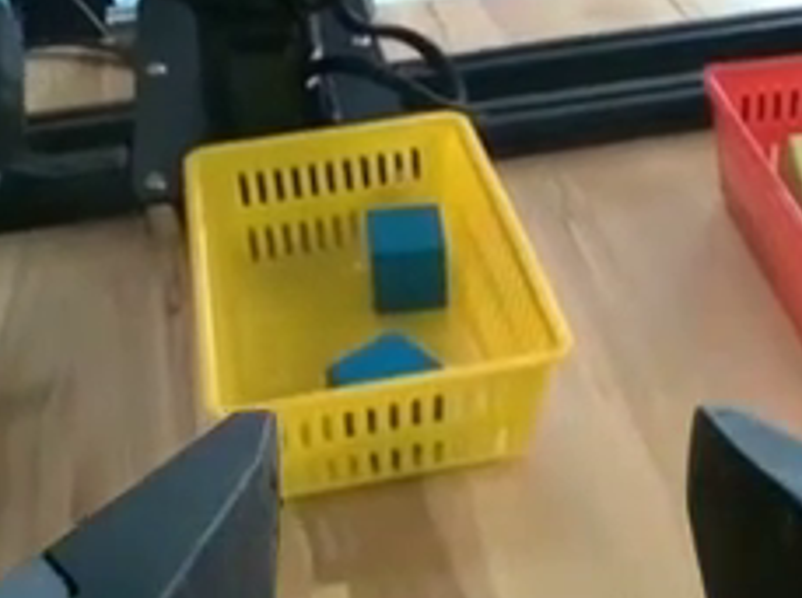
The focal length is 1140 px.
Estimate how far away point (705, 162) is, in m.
0.528
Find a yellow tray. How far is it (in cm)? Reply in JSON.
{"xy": [285, 190], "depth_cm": 46.6}
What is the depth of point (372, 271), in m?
0.440
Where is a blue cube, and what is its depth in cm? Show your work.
Position in the image: (404, 225)
Edge pixels: (401, 209), (413, 310)
Apparent size = √((413 - 401)² + (310 - 209)²) = 102 px
True size ≈ 4.0 cm
Depth = focal length · true size / apparent size = 1140 · 4.0 / 102 = 44.7 cm
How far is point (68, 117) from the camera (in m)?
0.565
